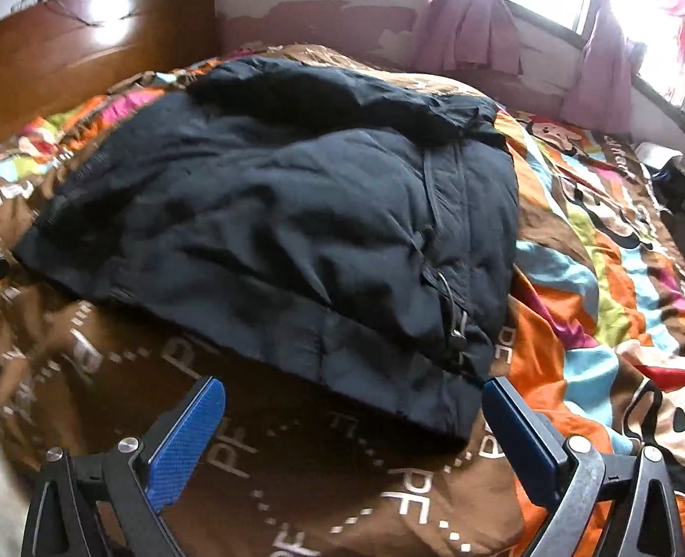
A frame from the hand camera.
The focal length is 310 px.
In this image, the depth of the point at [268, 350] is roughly 13.2 centimetres.
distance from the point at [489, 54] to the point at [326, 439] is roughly 140.0 centimetres
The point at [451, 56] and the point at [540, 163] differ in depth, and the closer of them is the point at [540, 163].
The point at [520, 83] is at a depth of 97.2 centimetres.
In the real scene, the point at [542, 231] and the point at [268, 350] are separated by 31.6 centimetres, point to point.
